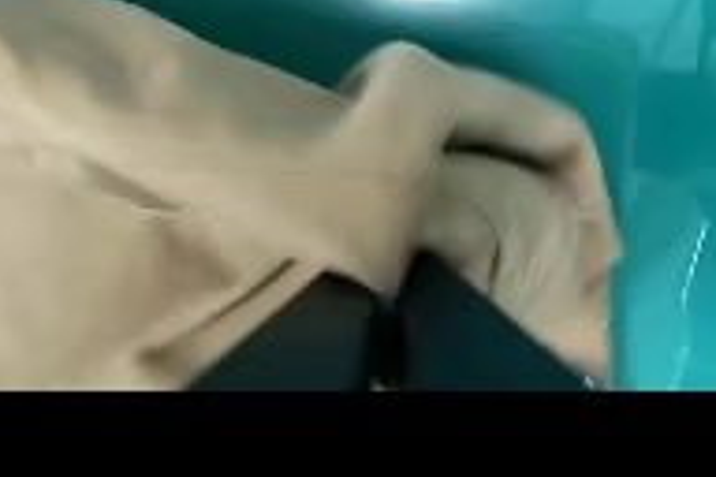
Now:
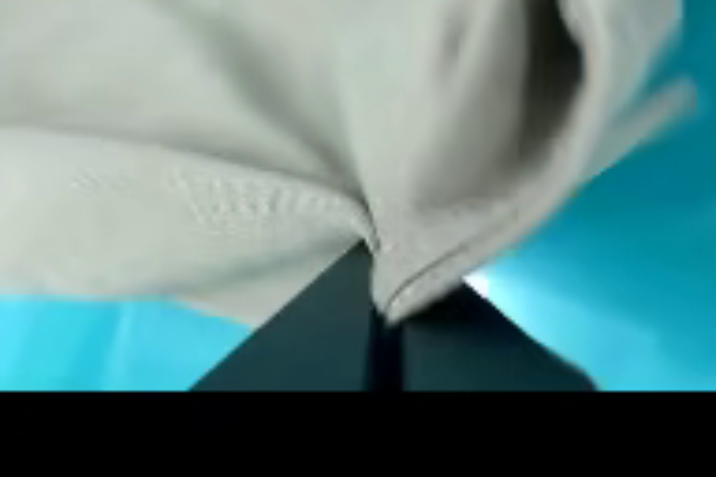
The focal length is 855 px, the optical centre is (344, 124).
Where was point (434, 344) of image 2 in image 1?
on the gripper
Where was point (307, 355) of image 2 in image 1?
on the gripper
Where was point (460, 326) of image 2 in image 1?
on the gripper
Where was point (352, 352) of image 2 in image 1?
on the gripper
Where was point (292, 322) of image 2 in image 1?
on the gripper
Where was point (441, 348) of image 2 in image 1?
on the gripper
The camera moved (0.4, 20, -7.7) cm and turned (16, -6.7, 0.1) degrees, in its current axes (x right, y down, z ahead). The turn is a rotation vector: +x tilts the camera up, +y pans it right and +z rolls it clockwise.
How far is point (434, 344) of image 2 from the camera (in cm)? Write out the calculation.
Match in image 1: it moves with the camera, so can't triangulate
Depth ≈ 11.6 cm
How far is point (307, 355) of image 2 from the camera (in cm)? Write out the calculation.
Match in image 1: it moves with the camera, so can't triangulate
Depth ≈ 11.3 cm
